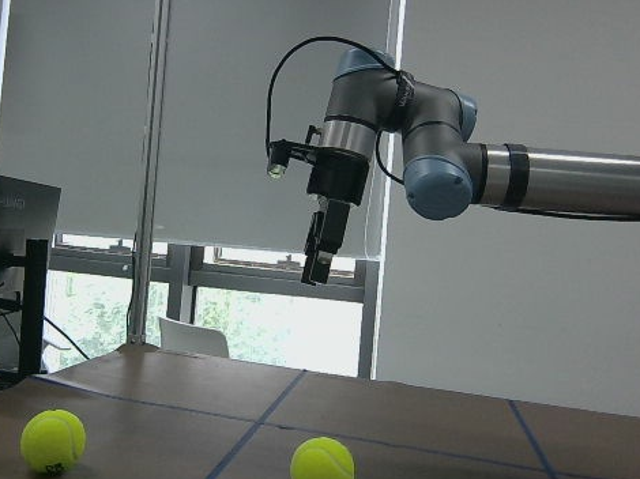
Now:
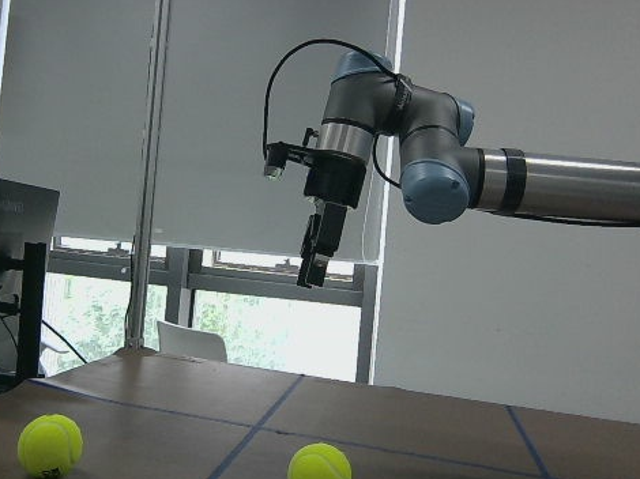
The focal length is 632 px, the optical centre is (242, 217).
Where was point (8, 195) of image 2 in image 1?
[10, 192]
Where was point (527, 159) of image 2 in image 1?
[530, 154]
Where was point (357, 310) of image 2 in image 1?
[358, 306]
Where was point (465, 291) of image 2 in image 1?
[466, 287]
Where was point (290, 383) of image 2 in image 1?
[292, 378]
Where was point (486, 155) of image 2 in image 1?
[489, 151]
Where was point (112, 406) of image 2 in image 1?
[115, 401]
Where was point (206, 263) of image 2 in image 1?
[207, 260]
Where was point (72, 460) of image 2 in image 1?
[75, 455]
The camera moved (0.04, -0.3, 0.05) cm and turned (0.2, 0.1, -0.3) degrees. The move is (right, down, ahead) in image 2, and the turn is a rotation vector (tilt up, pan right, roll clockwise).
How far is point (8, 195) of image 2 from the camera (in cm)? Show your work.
Match in image 1: (10, 192)
Lens distortion: small
With the camera's turn undone = (10, 192) rotated by (-0.2, -0.1, 0.3) degrees = (9, 193)
Shift in y = 193 − 195 = -2 px, too small to triangulate
Depth ≈ 121.1 cm
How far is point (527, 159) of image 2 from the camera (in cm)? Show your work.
Match in image 1: (530, 154)
Lens distortion: small
With the camera's turn undone = (530, 154) rotated by (-0.2, -0.1, 0.3) degrees = (529, 158)
Shift in x = 529 − 527 = 2 px, too small to triangulate
Depth ≈ 74.4 cm
